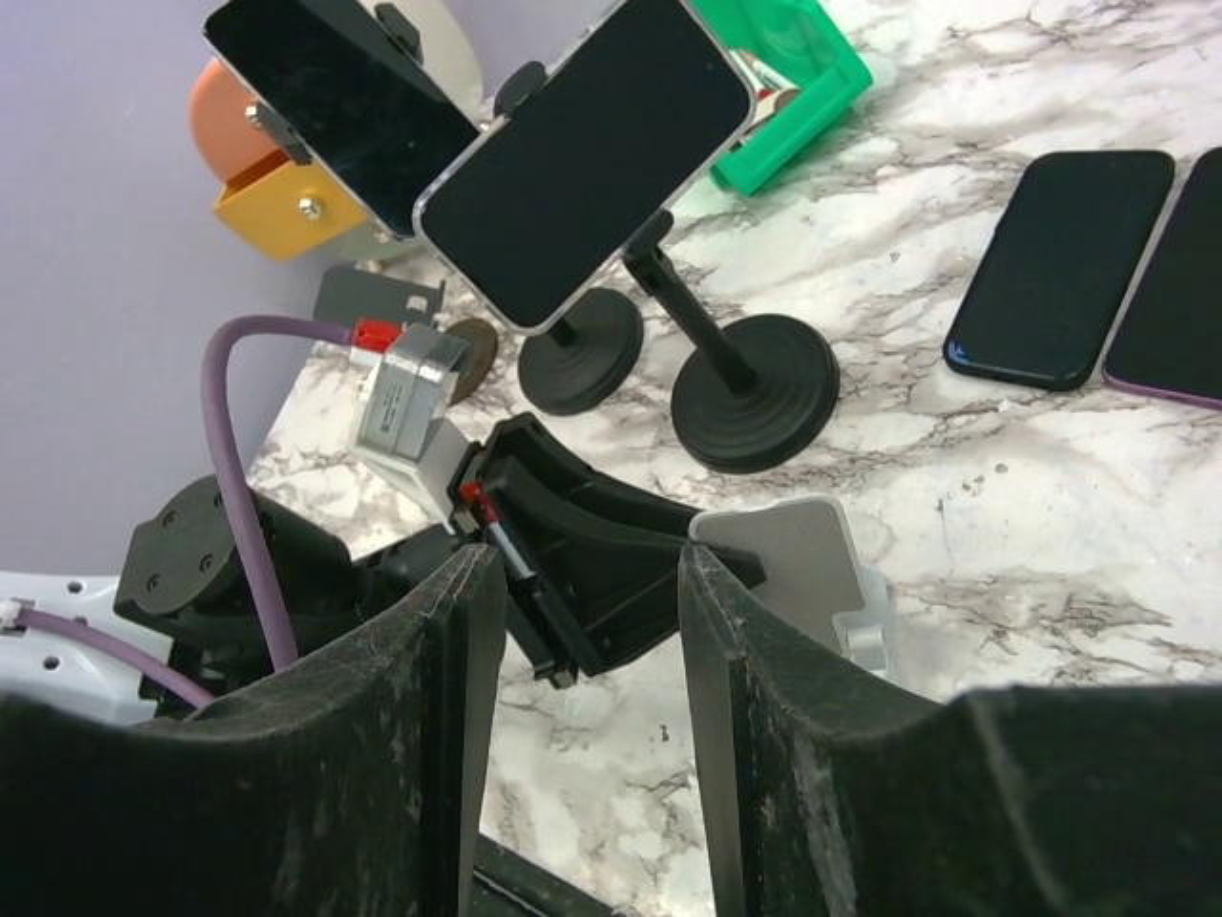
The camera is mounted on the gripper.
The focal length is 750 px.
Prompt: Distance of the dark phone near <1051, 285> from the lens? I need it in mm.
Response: 404 millimetres

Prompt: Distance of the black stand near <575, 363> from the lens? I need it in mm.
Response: 572 millimetres

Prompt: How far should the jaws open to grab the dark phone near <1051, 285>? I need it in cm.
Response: 7.8 centimetres

